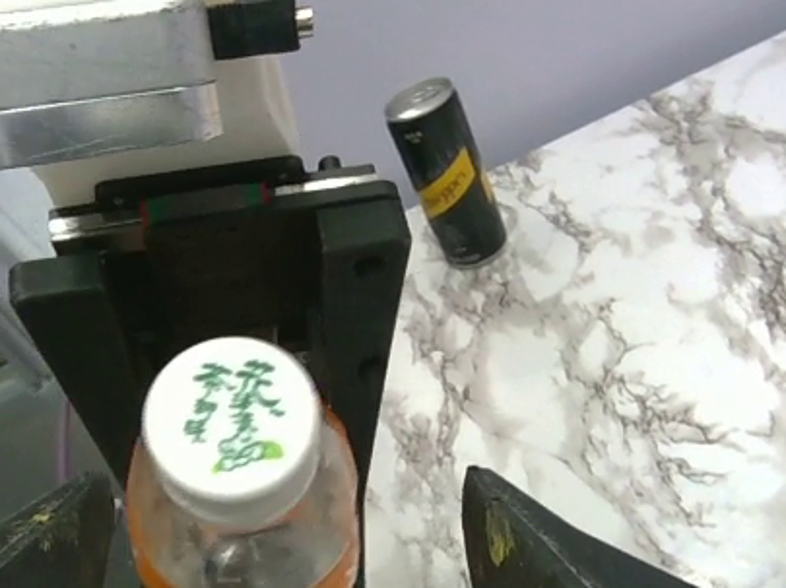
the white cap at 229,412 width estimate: 1.2 in
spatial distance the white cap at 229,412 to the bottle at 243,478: 0.5 in
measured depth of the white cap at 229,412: 5.0 in
